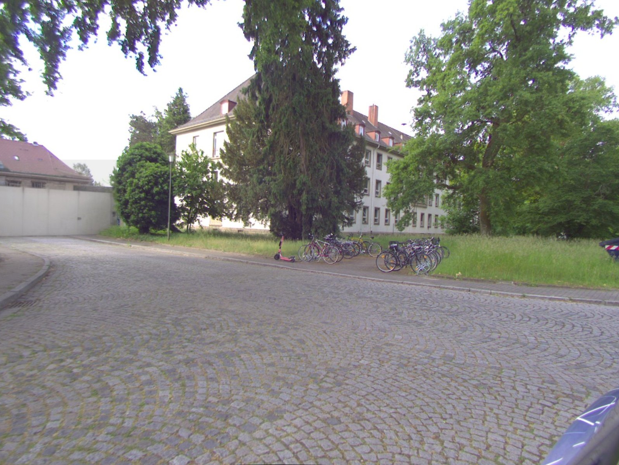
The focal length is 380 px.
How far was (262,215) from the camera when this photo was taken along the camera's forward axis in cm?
2192

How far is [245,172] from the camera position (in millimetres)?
24000

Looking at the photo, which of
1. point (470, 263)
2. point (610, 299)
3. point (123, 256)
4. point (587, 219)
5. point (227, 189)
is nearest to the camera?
point (610, 299)

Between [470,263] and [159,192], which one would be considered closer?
[470,263]

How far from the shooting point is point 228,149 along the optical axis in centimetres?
2219

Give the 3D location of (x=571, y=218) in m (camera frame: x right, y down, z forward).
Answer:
(25.40, -1.34, 39.44)

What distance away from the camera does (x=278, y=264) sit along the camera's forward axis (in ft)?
48.1

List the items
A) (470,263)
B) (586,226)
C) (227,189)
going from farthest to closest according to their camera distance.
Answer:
(586,226), (227,189), (470,263)

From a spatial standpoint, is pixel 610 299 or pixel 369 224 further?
pixel 369 224

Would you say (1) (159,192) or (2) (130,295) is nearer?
(2) (130,295)

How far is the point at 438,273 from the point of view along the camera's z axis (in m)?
12.8

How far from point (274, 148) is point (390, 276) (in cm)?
1234

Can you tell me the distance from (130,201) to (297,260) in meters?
14.8

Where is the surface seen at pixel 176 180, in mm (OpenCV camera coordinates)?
(-9103, -3416, 25701)

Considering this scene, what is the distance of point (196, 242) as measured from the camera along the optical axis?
71.9ft

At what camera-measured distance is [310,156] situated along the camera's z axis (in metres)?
24.6

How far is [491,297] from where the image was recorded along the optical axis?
9.19 meters

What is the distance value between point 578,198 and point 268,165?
33.0m

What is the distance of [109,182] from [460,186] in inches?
1124

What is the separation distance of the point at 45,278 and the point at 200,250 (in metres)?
10.2

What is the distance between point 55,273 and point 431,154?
3055cm

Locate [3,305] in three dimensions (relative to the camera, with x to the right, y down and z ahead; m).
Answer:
(-5.45, 1.25, 6.46)

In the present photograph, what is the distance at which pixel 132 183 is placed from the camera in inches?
977
